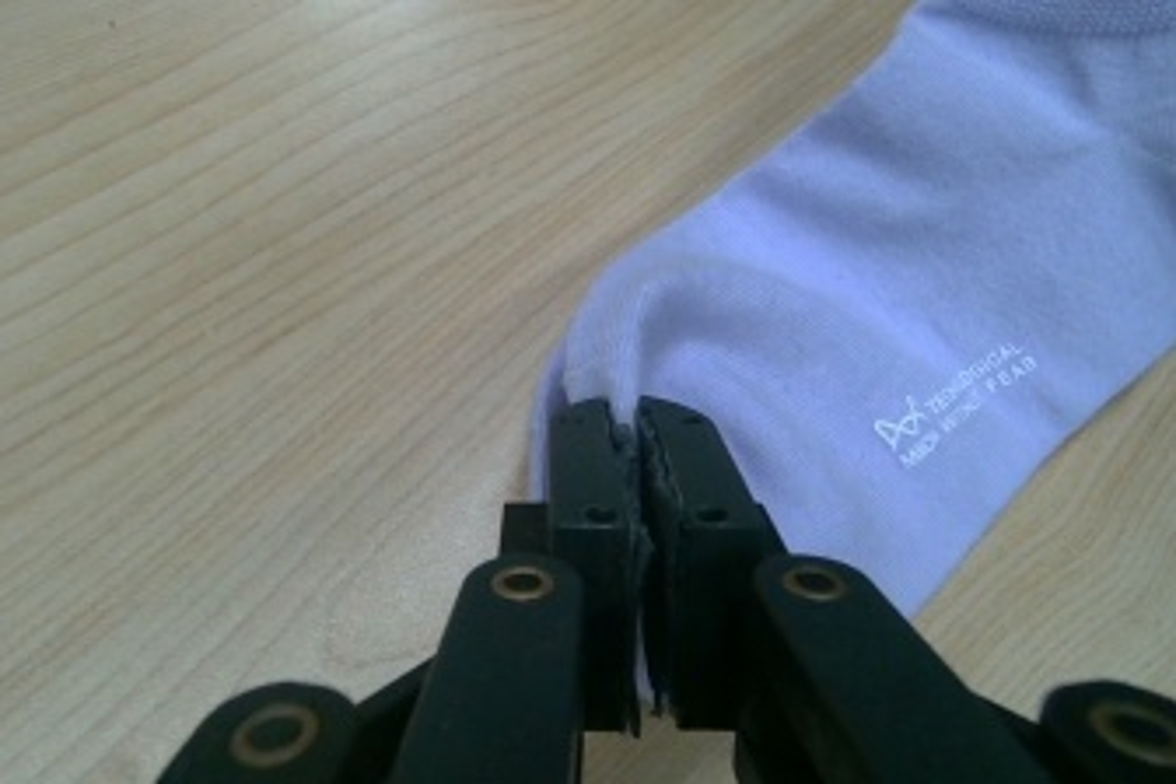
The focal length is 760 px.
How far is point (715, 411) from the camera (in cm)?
12.6
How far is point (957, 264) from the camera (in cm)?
15.3
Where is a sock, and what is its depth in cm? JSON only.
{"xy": [904, 306], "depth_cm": 15.1}
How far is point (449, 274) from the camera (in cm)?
16.1
